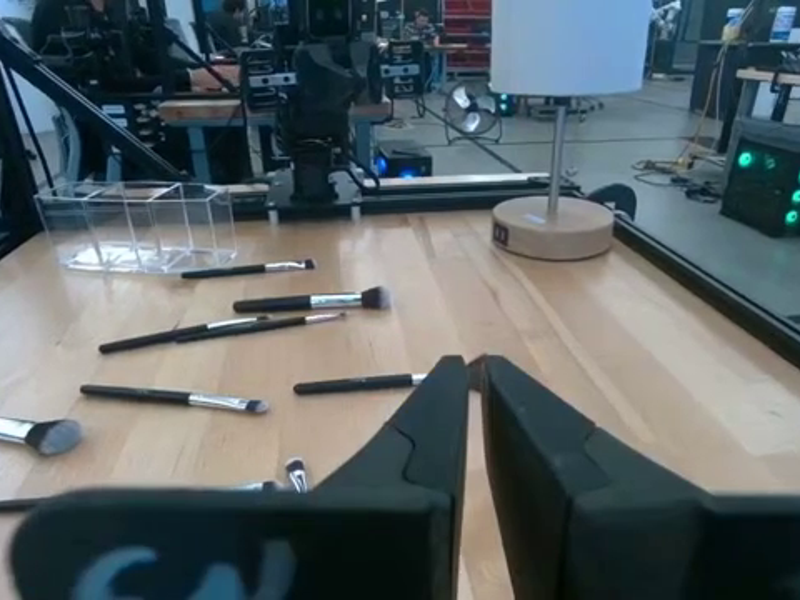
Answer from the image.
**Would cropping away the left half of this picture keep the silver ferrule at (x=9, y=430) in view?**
no

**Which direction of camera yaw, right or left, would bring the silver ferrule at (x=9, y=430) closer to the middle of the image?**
left

